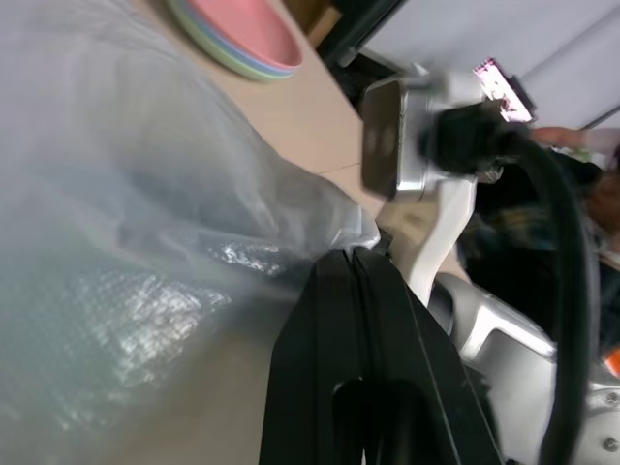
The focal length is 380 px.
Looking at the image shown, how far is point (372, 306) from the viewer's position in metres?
0.068

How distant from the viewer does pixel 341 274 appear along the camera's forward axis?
0.077 m

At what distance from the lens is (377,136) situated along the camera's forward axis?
115 mm

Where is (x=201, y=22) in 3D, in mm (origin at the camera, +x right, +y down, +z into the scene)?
(-104, -203, 365)

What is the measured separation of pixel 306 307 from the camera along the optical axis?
0.070m

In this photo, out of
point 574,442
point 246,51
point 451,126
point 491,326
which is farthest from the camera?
point 246,51

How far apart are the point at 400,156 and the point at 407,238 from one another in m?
0.026

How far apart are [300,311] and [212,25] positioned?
37.4 centimetres

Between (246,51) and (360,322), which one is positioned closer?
(360,322)

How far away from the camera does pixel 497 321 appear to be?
0.164 metres

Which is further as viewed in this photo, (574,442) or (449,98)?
(449,98)

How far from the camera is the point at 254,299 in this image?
8.9cm

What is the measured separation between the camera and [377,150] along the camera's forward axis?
115mm

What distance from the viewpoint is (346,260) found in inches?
3.31

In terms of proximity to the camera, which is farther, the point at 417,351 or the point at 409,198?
the point at 409,198

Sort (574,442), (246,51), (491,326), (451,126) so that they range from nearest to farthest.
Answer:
(574,442) → (451,126) → (491,326) → (246,51)

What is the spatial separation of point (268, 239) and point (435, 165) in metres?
0.050

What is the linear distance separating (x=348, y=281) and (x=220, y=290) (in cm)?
3.0

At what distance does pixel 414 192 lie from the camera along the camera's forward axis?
10.8 centimetres

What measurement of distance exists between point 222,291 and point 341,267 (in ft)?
0.090

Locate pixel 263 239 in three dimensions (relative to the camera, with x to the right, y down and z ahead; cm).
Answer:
(-1.1, 0.1, 9.4)

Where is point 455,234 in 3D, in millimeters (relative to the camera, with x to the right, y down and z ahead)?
(43, 0, 112)
